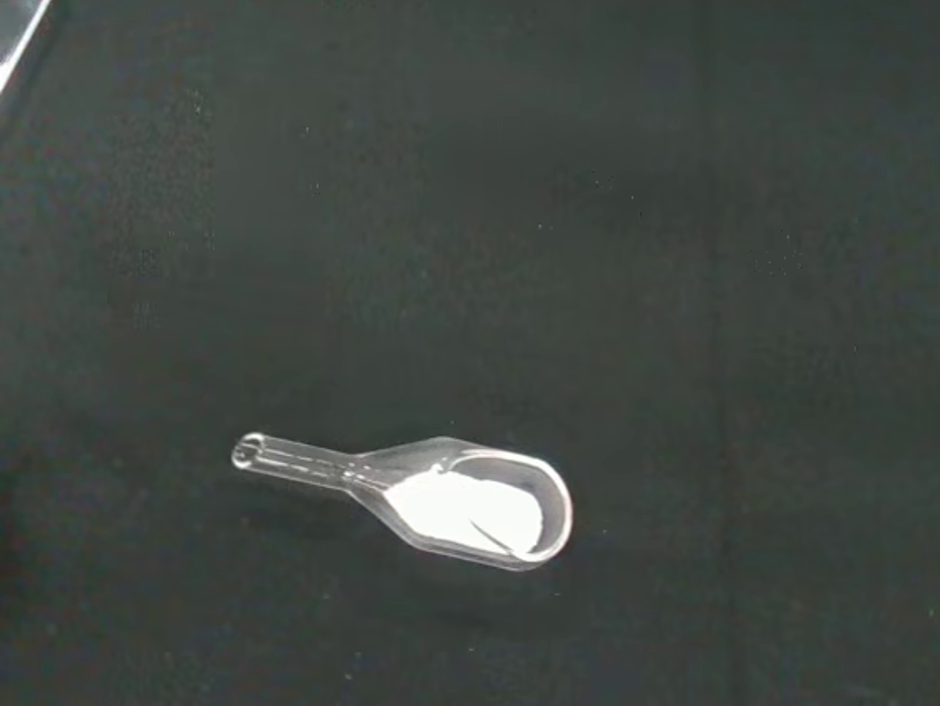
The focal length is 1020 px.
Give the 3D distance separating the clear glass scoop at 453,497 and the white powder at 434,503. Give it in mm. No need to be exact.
About 6mm.
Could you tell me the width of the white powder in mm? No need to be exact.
About 20mm.
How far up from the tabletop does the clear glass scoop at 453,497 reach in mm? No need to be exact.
About 22mm.
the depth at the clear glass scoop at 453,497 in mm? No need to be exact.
About 321mm.
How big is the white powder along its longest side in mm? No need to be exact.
About 50mm.
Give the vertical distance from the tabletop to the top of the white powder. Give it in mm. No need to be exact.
About 16mm.
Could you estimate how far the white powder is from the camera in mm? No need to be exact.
About 320mm.
